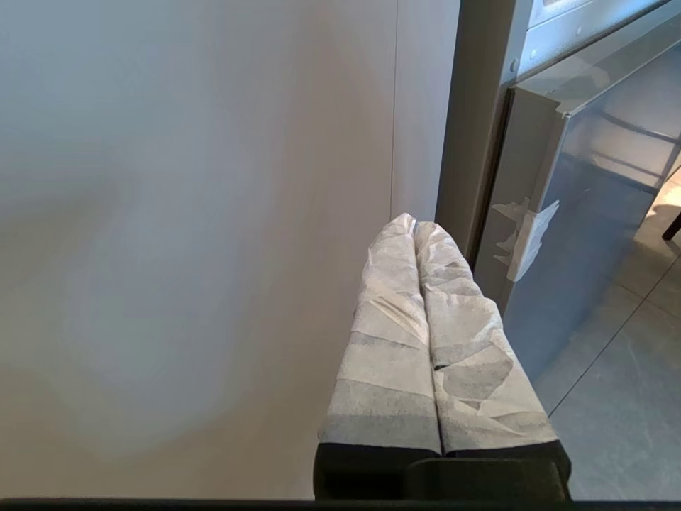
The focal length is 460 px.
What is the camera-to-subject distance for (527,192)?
406 millimetres

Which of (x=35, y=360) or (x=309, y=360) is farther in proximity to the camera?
(x=309, y=360)

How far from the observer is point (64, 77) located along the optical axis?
0.181m

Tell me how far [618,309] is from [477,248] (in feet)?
2.839

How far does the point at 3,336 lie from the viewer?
21.6cm

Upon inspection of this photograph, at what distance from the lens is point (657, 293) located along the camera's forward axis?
46.33 inches

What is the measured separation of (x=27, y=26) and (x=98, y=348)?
15.8 centimetres

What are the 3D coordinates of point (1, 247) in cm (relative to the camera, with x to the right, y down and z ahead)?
(-13.8, -0.3, 19.7)

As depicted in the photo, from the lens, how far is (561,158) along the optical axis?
372 millimetres

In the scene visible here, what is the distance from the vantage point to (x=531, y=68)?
1.300 ft

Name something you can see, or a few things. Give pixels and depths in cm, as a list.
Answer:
- beige cabinet (133, 212): 23.0 cm

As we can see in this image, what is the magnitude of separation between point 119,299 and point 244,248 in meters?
0.077

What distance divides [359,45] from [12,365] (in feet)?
0.805

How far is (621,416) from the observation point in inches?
37.58

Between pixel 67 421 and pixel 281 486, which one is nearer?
pixel 67 421

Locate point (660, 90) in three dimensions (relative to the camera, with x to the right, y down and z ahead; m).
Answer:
(0.350, -0.181, 0.482)

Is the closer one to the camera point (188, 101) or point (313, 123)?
point (188, 101)

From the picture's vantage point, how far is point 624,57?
0.411 meters
